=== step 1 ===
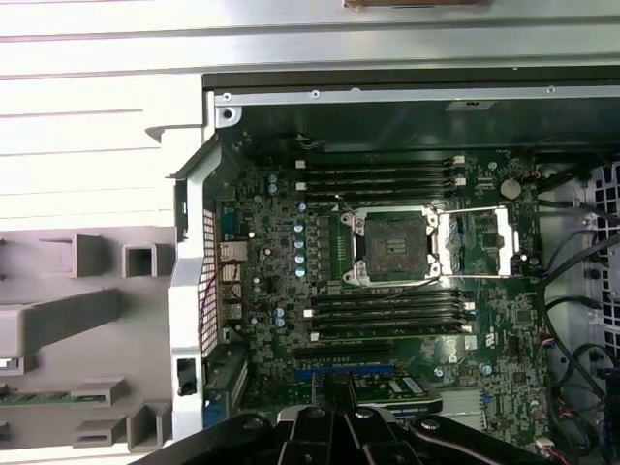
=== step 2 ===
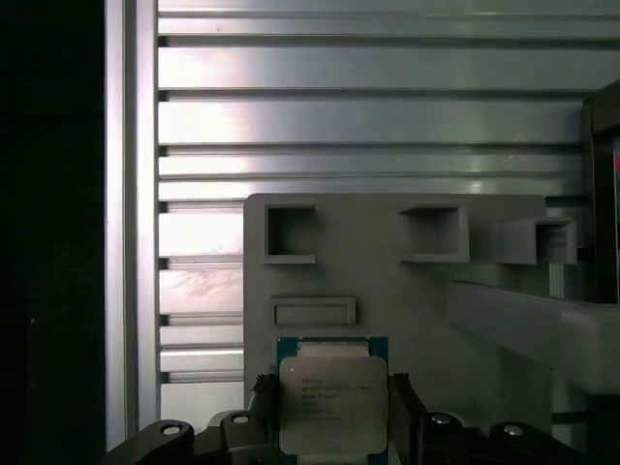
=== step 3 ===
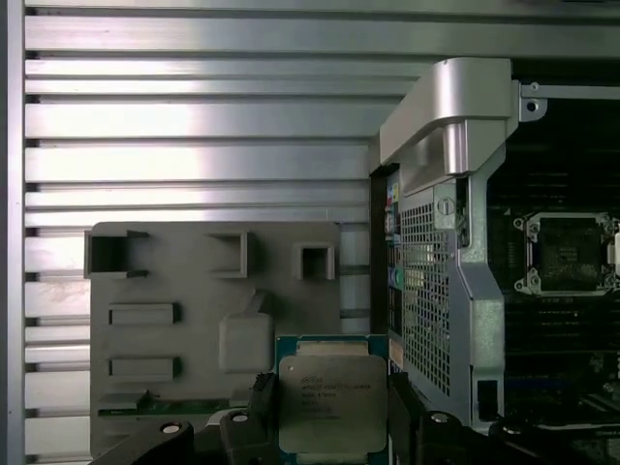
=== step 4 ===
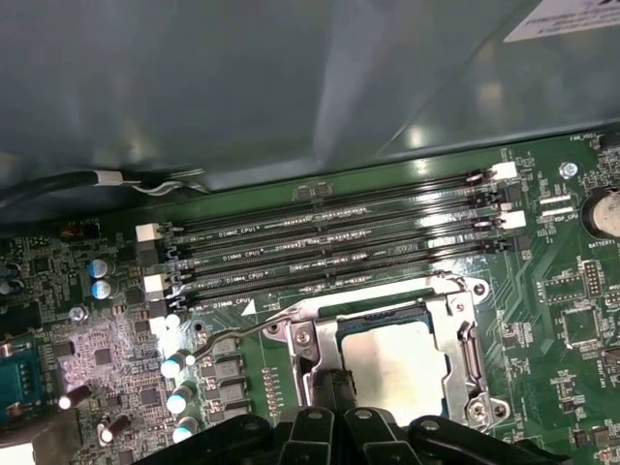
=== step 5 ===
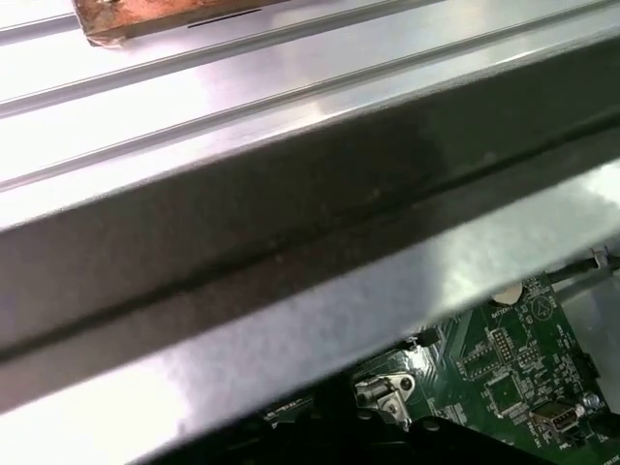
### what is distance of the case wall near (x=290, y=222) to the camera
30 mm

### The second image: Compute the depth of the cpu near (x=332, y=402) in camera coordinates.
151 mm

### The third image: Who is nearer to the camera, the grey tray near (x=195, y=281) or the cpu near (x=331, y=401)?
The cpu

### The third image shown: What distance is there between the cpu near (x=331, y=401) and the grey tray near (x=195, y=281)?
218 mm

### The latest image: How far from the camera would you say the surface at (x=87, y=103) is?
201 mm

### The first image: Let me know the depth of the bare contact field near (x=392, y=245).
364 mm

